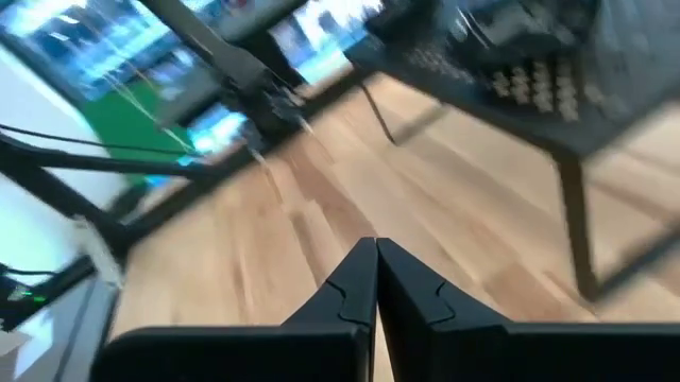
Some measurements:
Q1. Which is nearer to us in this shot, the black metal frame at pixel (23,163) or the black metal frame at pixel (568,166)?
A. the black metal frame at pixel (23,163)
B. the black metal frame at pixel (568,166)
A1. B. the black metal frame at pixel (568,166)

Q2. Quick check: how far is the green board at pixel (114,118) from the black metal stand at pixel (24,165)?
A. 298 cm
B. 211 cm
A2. A. 298 cm

